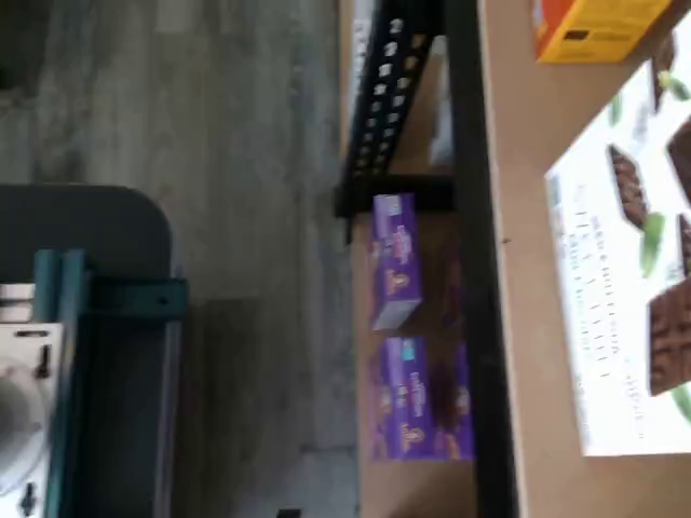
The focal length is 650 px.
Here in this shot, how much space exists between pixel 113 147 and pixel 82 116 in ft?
0.26

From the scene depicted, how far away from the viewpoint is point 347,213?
105.3cm

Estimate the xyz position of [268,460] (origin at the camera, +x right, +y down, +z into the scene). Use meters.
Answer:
(-0.130, 0.284, 0.979)

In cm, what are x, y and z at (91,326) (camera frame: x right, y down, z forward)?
(-26.8, 5.7, 66.6)

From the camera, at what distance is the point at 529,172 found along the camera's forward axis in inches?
13.48

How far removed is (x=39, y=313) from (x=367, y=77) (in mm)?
411

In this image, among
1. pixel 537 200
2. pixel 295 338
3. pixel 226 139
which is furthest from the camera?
pixel 226 139

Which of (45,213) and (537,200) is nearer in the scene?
(537,200)

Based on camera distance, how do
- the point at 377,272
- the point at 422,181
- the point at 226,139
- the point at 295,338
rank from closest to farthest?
the point at 377,272 < the point at 422,181 < the point at 295,338 < the point at 226,139

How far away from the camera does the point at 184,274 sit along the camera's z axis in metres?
1.05

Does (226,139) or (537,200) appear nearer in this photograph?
(537,200)

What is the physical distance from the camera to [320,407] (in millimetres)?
1011

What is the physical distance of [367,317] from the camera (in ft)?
3.22

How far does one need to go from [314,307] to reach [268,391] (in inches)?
6.01

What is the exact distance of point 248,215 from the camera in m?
1.09

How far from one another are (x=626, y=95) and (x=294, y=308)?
32.67 inches

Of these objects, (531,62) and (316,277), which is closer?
(531,62)

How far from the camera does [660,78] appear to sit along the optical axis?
23.5 cm

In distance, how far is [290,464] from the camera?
981 mm

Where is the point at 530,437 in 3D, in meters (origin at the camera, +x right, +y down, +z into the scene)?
(0.082, 0.078, 0.304)

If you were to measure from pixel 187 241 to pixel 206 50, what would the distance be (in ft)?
1.20

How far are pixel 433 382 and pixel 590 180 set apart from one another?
0.67 m

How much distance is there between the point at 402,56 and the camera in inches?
26.24
